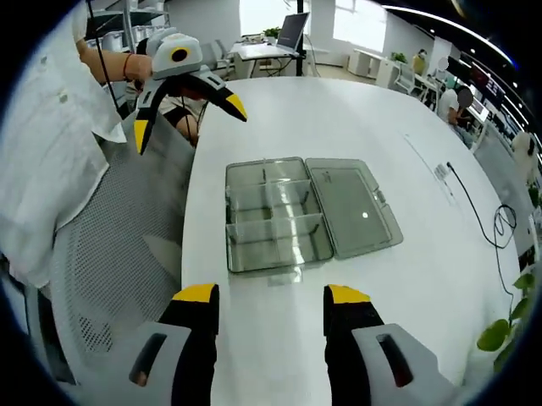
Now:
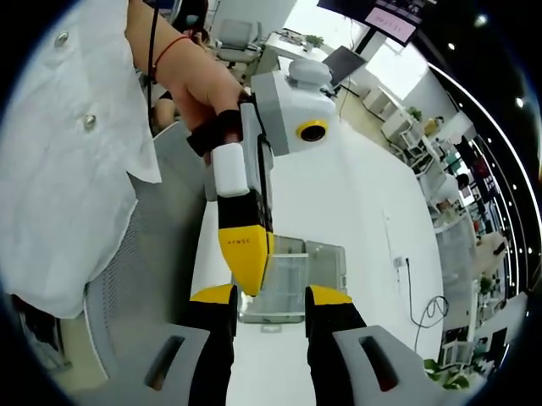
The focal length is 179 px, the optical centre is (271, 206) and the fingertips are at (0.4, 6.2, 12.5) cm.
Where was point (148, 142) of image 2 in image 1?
[114, 117]
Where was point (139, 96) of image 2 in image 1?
[100, 88]
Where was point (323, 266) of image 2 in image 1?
[344, 186]
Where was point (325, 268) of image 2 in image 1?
[347, 187]
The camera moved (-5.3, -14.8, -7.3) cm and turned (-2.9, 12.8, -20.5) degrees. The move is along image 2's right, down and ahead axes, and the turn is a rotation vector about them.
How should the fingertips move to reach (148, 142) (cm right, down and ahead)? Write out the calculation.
In image 1: (114, 117)
Lens distortion: too large to triangulate
Estimated depth ≈ 18.9 cm
Right of the camera ≈ -16.7 cm
Down from the camera ≈ -8.7 cm
Offset = (right, down, depth) - fingertips = (-16.7, -8.7, 18.9) - (0.4, 6.2, 12.5) = (-17.1, -14.9, 6.4) cm
Would the fingertips close on that exact spot? no
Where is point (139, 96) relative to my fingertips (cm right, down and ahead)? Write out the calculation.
In image 1: (100, 88)
Lens distortion: too large to triangulate
Estimated depth ≈ 13.6 cm
Right of the camera ≈ -15.5 cm
Down from the camera ≈ -12.9 cm
Offset = (right, down, depth) - fingertips = (-15.5, -12.9, 13.6) - (0.4, 6.2, 12.5) = (-15.9, -19.1, 1.1) cm
Would the fingertips close on that exact spot? no
